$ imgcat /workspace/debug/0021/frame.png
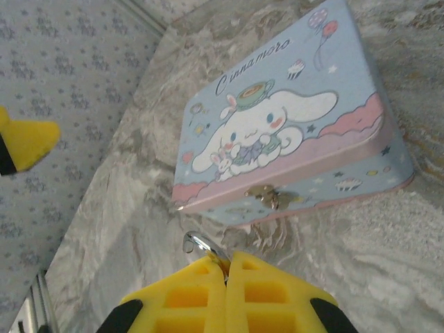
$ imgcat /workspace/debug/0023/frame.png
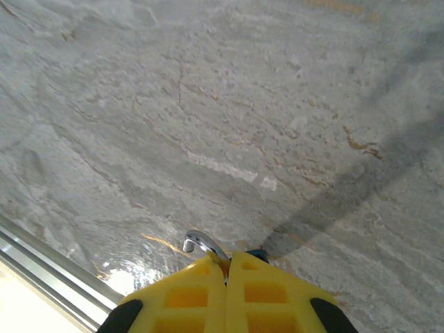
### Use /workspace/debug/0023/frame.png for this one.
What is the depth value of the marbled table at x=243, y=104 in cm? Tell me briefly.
It's 10.9 cm away.

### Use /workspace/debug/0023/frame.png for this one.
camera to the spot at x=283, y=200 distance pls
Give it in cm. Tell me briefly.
11.3 cm from the camera.

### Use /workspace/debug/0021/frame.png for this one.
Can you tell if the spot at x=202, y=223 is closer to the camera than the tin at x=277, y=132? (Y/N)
N

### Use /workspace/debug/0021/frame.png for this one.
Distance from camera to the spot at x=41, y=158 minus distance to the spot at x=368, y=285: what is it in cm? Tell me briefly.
Approximately 12.0 cm.

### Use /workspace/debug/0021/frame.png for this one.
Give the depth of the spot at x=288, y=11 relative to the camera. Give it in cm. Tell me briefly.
36.4 cm, roughly.

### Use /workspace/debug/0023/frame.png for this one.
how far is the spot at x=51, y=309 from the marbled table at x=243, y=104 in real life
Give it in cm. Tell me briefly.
Roughly 29.5 cm.

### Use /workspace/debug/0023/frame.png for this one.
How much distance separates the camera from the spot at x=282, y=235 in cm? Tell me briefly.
Depth: 11.8 cm.

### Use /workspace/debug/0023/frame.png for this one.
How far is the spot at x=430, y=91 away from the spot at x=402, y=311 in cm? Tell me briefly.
Roughly 8.1 cm in a straight line.

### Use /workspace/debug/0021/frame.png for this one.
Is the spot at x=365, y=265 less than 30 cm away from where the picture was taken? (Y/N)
Y

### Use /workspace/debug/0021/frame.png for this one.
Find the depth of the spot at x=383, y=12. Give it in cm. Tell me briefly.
The depth is 25.3 cm.

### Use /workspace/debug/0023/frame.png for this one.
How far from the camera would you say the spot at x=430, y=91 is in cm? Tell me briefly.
I'd say 8.0 cm.

